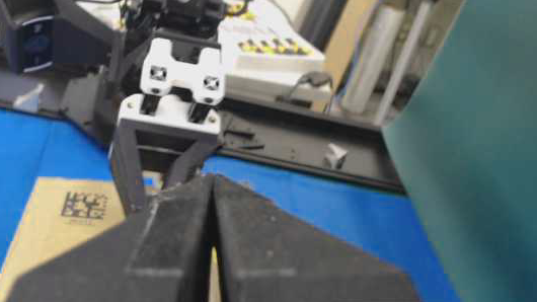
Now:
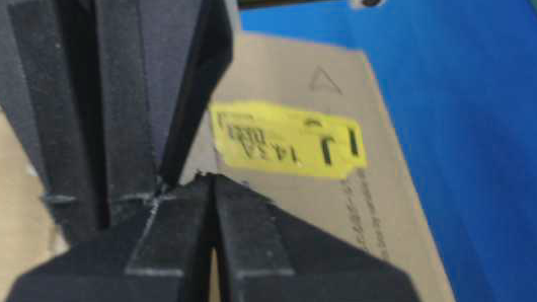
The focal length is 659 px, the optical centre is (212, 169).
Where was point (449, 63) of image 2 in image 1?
hidden
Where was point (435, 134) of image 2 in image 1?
hidden
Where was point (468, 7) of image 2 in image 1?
[382, 229]
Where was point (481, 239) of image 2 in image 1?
out of view
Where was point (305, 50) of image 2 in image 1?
hidden
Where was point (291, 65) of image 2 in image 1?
hidden
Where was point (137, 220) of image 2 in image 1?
on the gripper
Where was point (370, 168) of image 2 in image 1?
hidden
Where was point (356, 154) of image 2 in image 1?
hidden
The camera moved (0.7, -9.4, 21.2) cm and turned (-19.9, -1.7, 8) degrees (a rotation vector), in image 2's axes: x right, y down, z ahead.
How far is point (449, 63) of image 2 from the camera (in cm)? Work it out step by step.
Match in image 1: hidden, so can't triangulate
Depth by eye ≈ 46.8 cm
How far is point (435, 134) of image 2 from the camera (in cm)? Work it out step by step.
Match in image 1: hidden, so can't triangulate
Depth by eye ≈ 41.9 cm
